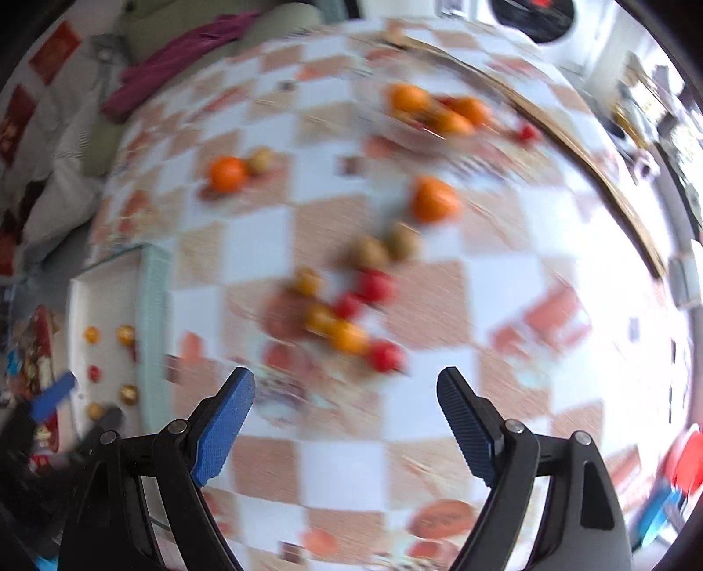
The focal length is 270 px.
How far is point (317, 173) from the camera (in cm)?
21.8
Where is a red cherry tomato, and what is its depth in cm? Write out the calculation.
Pixel: (350, 304)
Endpoints: (338, 316), (358, 296)
Size in pixels = sqrt((358 - 338)^2 + (316 - 296)^2) = 28 px
Actual size ≈ 1.9 cm
Distance = focal length * actual size / size in pixels = 270 * 1.9 / 28 = 18.3 cm
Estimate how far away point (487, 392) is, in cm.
16.4
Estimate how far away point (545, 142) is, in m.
0.18
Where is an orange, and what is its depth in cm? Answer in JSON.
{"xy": [228, 171], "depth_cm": 20.6}
